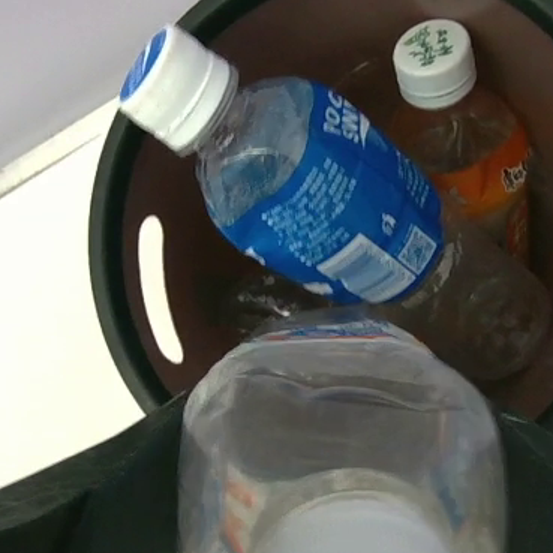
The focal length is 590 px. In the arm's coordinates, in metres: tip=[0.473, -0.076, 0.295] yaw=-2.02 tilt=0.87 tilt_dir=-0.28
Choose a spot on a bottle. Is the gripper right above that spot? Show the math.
Bottle: at (342, 504)
Where the gripper would land: (338, 408)
Error right in the image ≈ 0.013 m
Error up in the image ≈ -0.007 m
Image right, in the arm's axes = (cos(yaw), sin(yaw)) = (cos(-2.02), sin(-2.02)) = (-0.434, -0.901)
Image up, in the arm's axes = (-sin(yaw), cos(yaw)) = (0.901, -0.434)
Move = error right × image right + error up × image up = 0.013 × (-0.434, -0.901) + (-0.007) × (0.901, -0.434) = (-0.012, -0.009) m
Target = tip + move = (0.473, -0.076) + (-0.012, -0.009) = (0.461, -0.085) m
Distance to move = √((-0.012)² + (-0.009)²) = 0.015 m
Lined up (within 0.02 m)? 0.015 < 0.02, so yes
